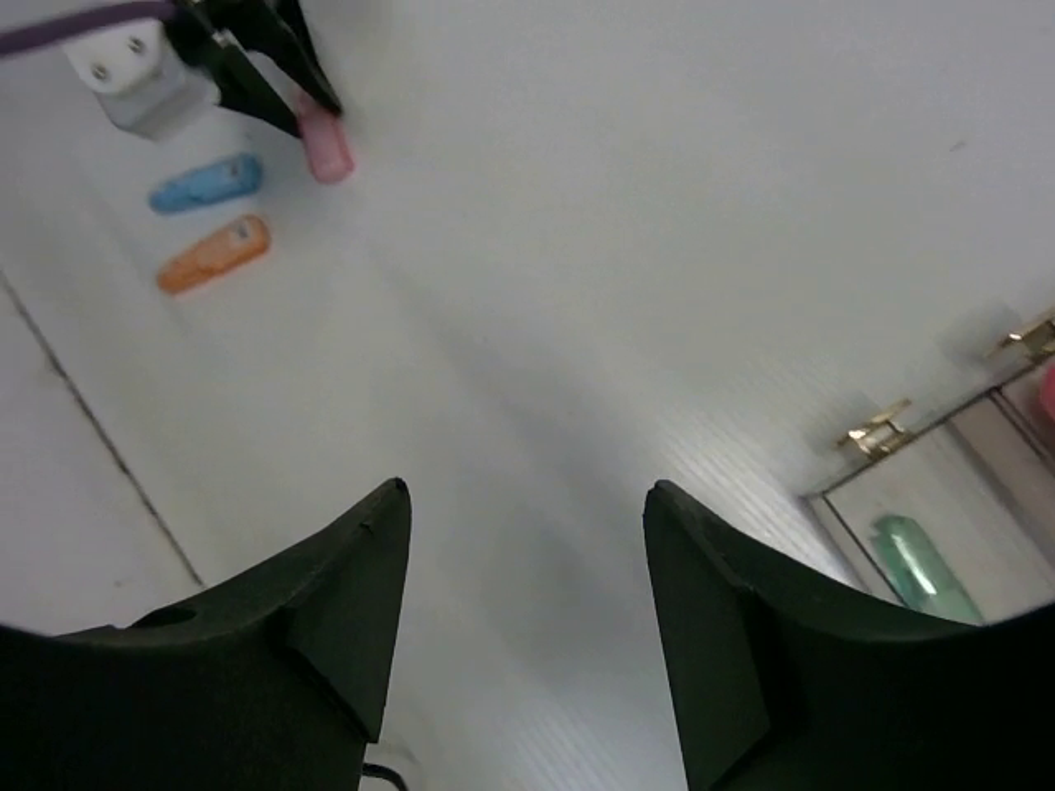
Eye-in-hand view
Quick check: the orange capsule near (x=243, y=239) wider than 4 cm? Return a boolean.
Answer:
False
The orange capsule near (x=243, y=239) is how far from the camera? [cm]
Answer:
Approximately 41.7 cm.
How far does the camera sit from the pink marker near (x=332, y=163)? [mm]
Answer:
417 mm.
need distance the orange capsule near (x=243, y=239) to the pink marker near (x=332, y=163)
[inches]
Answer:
Around 3.0 in.
